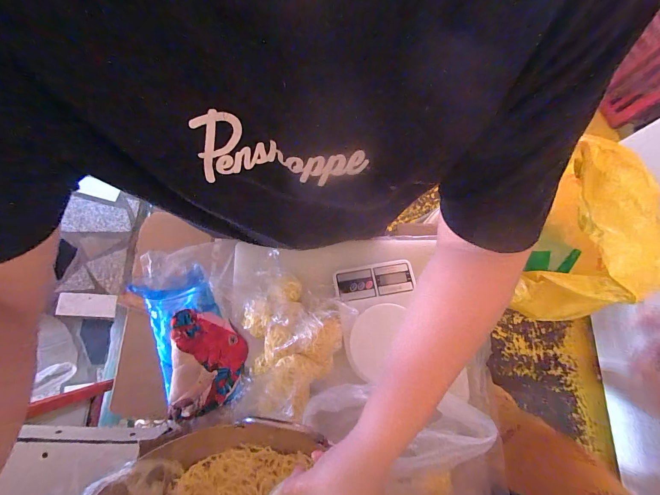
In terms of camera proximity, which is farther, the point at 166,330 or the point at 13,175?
the point at 166,330

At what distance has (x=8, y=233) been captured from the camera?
8.02 inches

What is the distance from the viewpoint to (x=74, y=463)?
1.425 feet

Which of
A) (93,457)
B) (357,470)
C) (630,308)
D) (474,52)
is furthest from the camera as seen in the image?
(630,308)

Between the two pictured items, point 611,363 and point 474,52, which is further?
point 611,363

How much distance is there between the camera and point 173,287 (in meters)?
0.551

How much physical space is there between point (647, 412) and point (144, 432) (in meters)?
1.555

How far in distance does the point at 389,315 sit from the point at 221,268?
1.116 feet

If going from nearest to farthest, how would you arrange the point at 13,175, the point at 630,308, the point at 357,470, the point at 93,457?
the point at 13,175, the point at 357,470, the point at 93,457, the point at 630,308

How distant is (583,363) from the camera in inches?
50.87

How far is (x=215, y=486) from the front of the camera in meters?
0.402

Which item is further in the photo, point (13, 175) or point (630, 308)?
point (630, 308)

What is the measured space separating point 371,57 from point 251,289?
1.260 ft

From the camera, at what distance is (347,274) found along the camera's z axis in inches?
23.50

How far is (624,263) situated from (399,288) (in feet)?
1.126

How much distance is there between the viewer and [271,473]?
411 millimetres

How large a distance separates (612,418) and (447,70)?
1.589 metres

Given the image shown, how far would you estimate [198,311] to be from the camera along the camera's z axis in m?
0.556

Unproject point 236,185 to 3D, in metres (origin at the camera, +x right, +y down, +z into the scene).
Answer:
(-0.099, -0.065, 0.326)

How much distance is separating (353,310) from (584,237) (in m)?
0.418

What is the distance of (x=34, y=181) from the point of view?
21.2 centimetres

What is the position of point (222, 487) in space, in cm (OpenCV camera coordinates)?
(-13.9, 31.1, 40.3)

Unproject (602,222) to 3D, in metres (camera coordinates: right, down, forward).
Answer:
(0.436, -0.039, 0.498)
